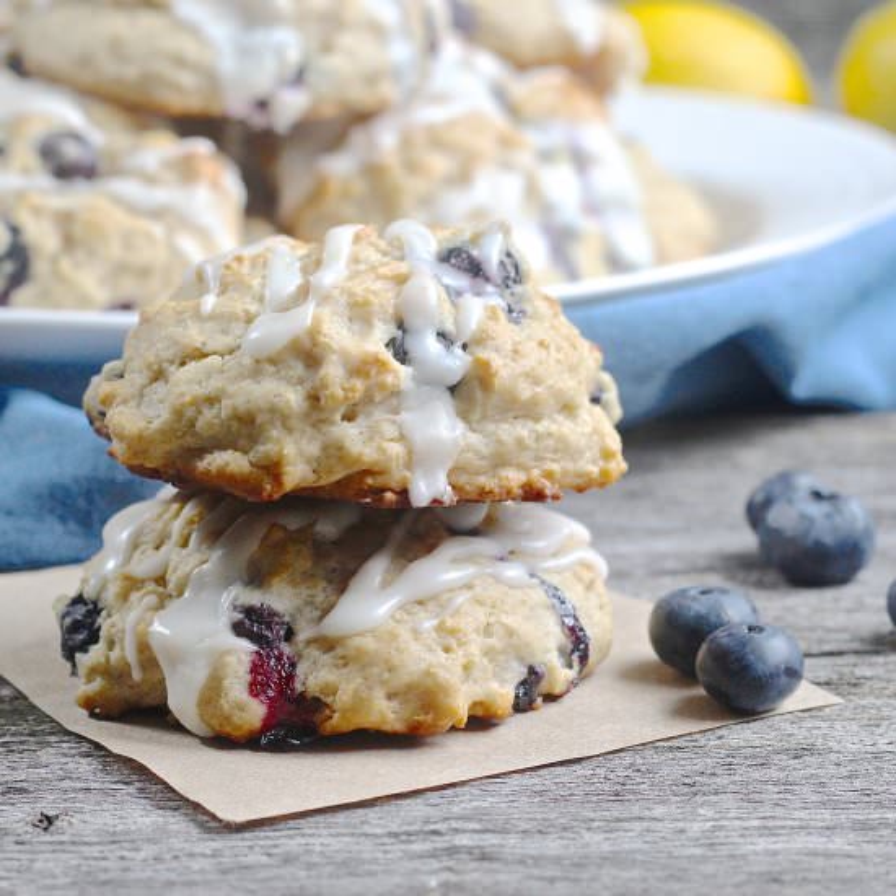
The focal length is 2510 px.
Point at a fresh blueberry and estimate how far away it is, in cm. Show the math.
Location: (816, 538)
Opposite edges: (758, 533), (874, 541)
Size in pixels = √((874 − 758)² + (541 − 533)²) = 116 px
Actual size ≈ 1.6 cm
Distance from the camera = focal length × actual size ÷ size in pixels = 2510 × 1.6 ÷ 116 = 34.6 cm
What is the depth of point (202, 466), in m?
0.28
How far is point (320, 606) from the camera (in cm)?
28.7
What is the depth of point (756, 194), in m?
0.49
